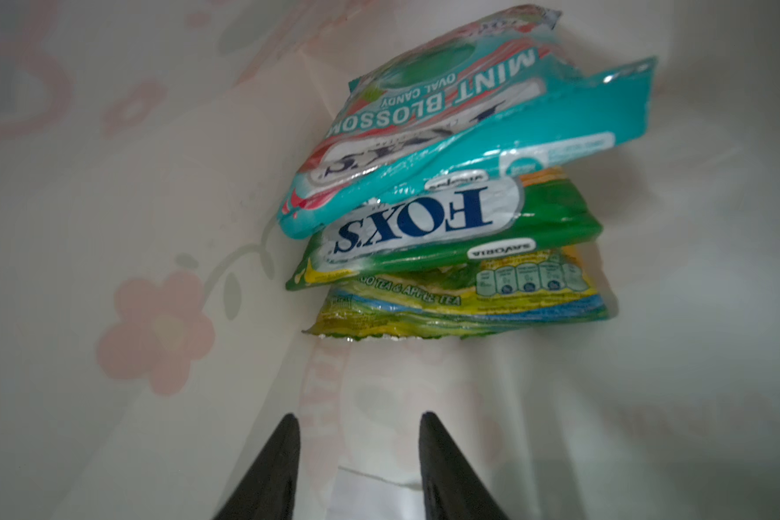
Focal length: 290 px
Q: Teleop check: in the wrist view, should I jog up or down to line up with the green packet at (478, 217), and how far, in mm? Answer in JSON. Positive means down.
A: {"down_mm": -50}
Q: Is the target, the green packet at (478, 217), left or right of where the fingers are? Answer in JSON.
A: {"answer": "right"}
Q: Determine if the end effector, advanced 90 mm along its pointing direction, would still be short of the green packet at (478, 217). Answer in JSON.
A: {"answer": false}
